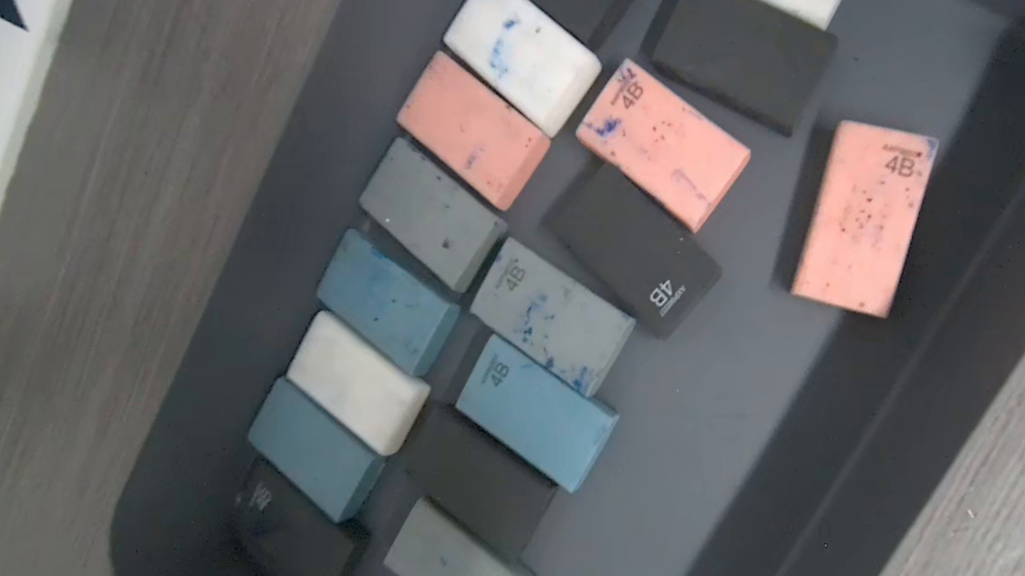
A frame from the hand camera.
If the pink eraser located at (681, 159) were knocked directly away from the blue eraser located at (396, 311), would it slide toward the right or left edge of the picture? right
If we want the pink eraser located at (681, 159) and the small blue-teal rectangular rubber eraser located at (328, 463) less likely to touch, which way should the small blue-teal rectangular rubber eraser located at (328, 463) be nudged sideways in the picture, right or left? left
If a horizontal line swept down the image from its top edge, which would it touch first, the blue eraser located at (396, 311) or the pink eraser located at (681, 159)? the pink eraser
